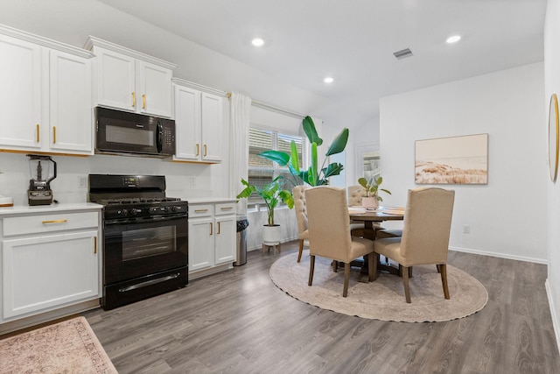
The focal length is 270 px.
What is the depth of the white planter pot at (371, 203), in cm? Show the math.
Edges: (361, 203), (378, 203)
Physical size ≈ 21.6 cm
Size in the image = 378 − 361 = 17 px
Distance from the camera = focal length × physical size ÷ size in the image = 270 × 21.6 ÷ 17 = 343.1 cm
